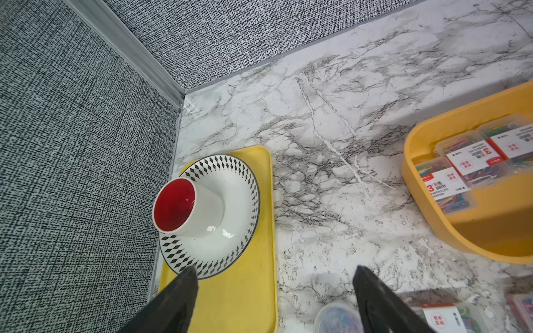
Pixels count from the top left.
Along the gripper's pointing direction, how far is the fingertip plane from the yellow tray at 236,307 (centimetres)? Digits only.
10.1

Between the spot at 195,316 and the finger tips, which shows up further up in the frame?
the finger tips

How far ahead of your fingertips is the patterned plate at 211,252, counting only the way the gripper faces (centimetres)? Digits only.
16.0

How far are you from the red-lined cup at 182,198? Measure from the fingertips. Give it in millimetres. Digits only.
275

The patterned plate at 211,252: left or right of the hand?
left

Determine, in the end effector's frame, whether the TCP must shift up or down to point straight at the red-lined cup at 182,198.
down

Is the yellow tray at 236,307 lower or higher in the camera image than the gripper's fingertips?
lower

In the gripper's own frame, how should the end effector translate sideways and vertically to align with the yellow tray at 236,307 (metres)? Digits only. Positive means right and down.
(-0.055, 0.213)

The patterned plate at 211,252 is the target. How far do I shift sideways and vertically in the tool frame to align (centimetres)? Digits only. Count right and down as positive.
(-10.2, 17.2)

